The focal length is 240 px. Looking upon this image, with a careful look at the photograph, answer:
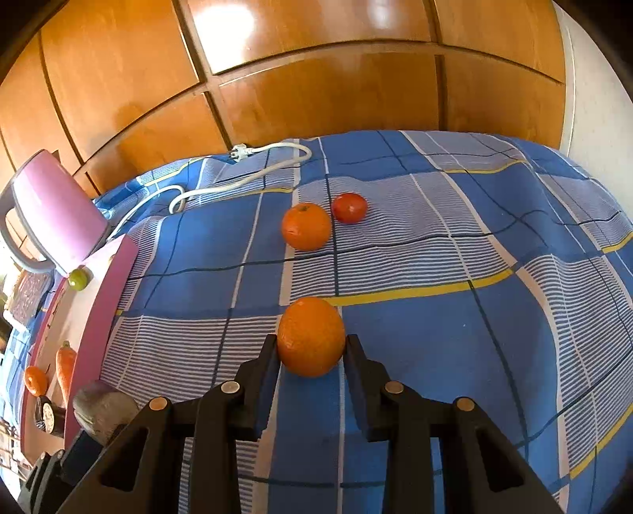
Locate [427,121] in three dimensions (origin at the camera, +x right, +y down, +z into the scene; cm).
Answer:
(20.6, -27.3, 33.2)

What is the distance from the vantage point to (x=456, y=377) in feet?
0.34

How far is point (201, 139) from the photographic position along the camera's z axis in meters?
0.36

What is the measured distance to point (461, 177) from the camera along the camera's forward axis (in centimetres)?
22.0

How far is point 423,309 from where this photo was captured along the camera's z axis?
139mm

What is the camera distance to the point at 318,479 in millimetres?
85

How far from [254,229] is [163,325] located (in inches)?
4.84

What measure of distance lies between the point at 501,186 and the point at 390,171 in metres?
0.13

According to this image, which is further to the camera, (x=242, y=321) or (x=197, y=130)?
(x=197, y=130)

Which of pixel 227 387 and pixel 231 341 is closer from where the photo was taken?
pixel 227 387

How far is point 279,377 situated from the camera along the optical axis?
0.13 m

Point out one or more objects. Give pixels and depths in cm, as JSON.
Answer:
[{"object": "red tomato", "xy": [349, 208], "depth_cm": 19.4}, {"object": "blue checked cloth", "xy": [435, 356], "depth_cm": 11.7}]

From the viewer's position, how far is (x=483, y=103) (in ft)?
0.91

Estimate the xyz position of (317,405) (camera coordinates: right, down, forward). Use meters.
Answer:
(0.003, 0.068, 0.114)

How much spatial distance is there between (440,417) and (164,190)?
47.7 cm

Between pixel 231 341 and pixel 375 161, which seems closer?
pixel 231 341

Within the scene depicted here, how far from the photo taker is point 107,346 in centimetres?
16.4

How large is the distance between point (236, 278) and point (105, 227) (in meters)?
0.36
